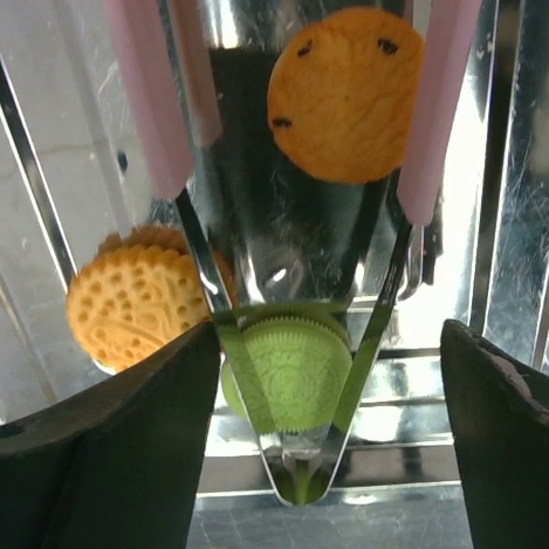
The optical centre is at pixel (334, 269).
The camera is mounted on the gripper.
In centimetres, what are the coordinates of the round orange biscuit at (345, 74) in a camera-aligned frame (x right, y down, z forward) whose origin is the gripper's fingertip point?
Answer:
(0.5, -6.5, -2.9)
